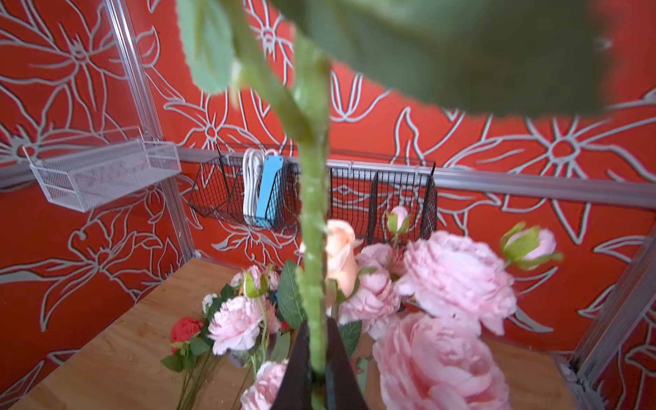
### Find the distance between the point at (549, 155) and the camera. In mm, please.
441 millimetres

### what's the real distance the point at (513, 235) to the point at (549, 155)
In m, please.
0.381 metres

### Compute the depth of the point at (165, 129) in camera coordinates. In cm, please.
71.3 centimetres

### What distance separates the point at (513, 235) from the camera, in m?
0.185 metres

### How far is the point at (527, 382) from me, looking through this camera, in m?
0.533 metres

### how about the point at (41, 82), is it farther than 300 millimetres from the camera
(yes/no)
yes

